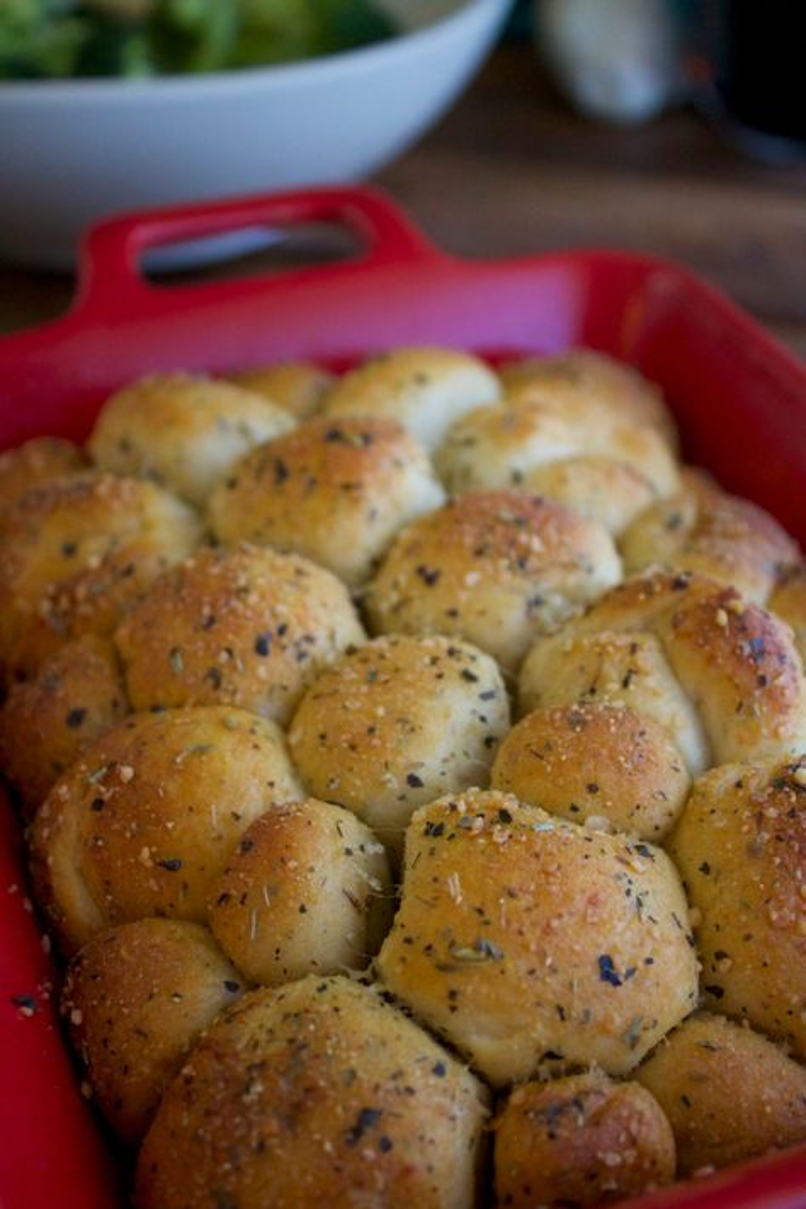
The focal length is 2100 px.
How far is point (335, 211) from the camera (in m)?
0.618
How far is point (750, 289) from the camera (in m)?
0.711
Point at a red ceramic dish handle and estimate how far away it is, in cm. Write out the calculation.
Location: (225, 218)
Edge pixels: (82, 262), (402, 215)
Size in the image = √((402 - 82)² + (262 - 215)²) = 323 px
Real size ≈ 9.3 cm
Depth = focal length · real size / size in the image = 2100 · 9.3 / 323 = 60.5 cm
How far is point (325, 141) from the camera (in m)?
0.679
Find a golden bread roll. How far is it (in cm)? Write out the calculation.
Location: (536, 939)
Edge pixels: (407, 874), (689, 1010)
Size in the image = √((689 - 407)² + (1010 - 874)²) = 313 px
Real size ≈ 6.0 cm
Depth = focal length · real size / size in the image = 2100 · 6.0 / 313 = 40.3 cm
